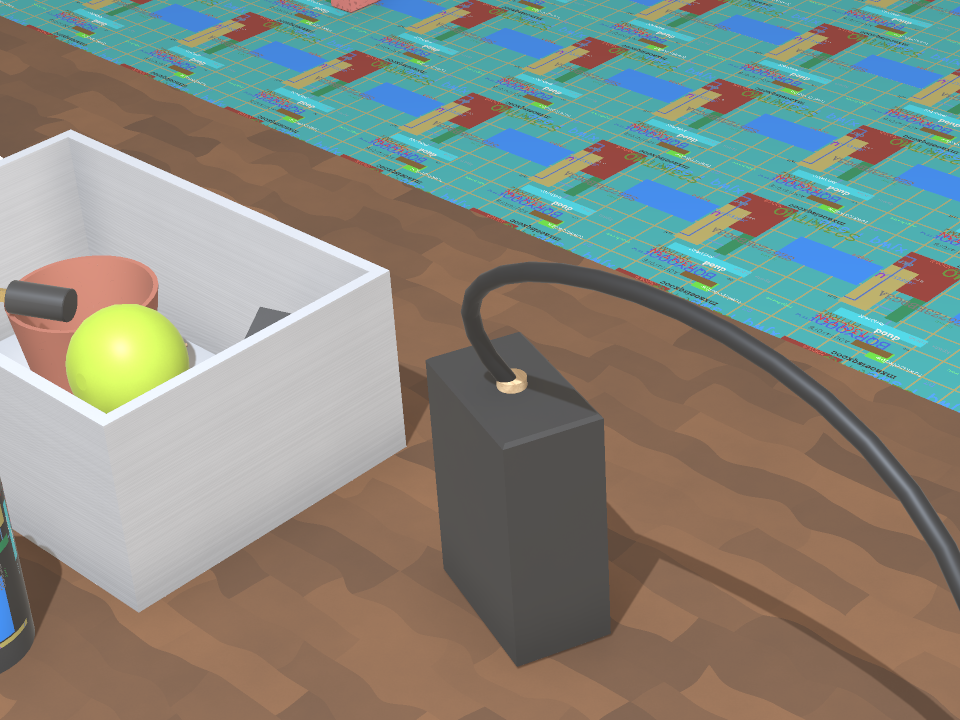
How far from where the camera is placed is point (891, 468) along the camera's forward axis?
75.6cm

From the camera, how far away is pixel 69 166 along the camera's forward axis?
1318 millimetres

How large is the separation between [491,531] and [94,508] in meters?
0.218

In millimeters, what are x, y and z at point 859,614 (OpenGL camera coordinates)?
(196, -131, -1045)

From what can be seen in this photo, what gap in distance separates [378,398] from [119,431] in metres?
0.187

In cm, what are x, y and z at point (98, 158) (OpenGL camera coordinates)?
(-24.3, 12.9, -129.3)

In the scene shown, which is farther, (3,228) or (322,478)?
(3,228)

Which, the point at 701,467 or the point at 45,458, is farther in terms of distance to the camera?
the point at 701,467

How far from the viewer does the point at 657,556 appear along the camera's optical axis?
3.594ft

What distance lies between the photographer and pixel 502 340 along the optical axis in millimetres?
1032

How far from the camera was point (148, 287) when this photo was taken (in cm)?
122.6

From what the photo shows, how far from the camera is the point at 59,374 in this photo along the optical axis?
119.0 cm

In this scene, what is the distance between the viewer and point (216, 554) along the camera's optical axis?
111.0cm

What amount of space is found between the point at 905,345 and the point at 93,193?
1.349 meters

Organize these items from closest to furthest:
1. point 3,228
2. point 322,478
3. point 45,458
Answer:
point 45,458, point 322,478, point 3,228

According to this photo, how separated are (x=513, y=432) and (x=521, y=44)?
235.9 centimetres

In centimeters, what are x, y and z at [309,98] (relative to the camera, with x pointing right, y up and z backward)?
(-26.3, 40.4, -312.8)

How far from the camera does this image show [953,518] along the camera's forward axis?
3.637ft

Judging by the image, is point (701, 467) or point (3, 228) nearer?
point (701, 467)

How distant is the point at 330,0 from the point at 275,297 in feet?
7.625

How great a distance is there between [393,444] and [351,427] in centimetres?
4.1

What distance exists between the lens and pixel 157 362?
1.115 metres

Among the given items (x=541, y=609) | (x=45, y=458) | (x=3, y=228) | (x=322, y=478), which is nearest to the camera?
(x=541, y=609)
